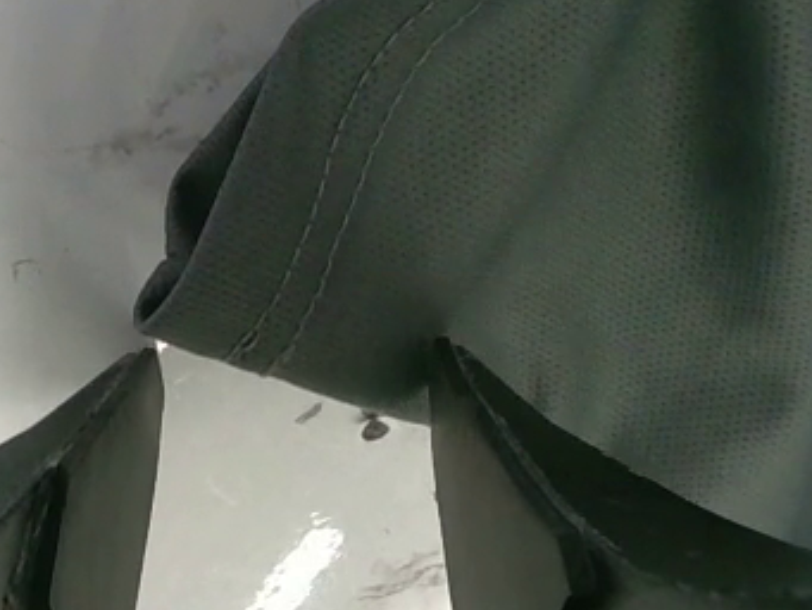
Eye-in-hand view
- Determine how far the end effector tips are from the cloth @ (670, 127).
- 7.3 cm
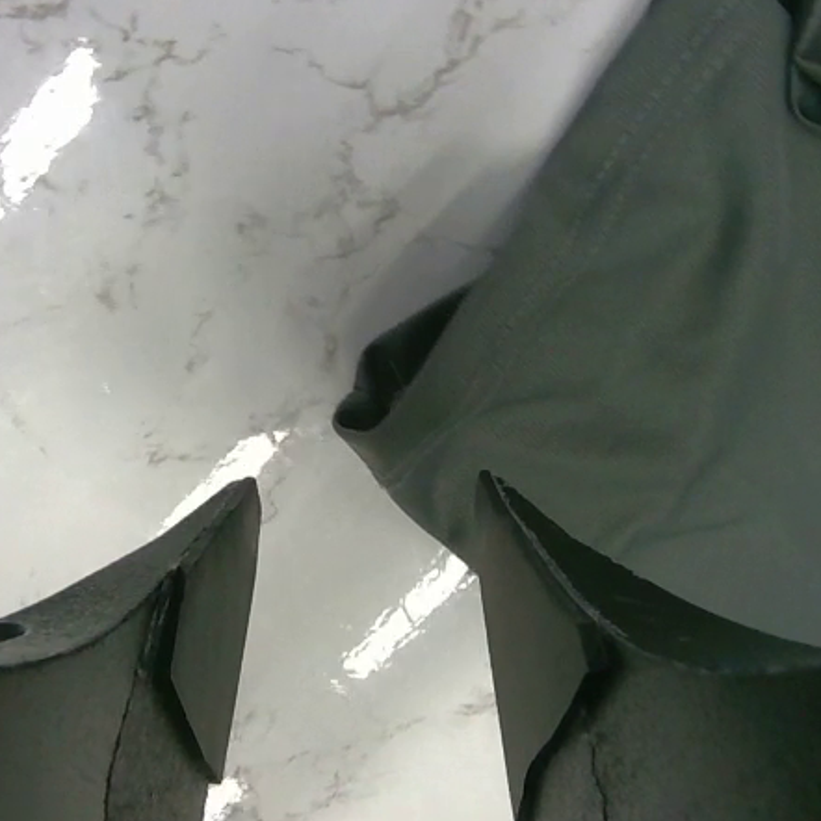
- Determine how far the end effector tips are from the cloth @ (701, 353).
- 10.4 cm
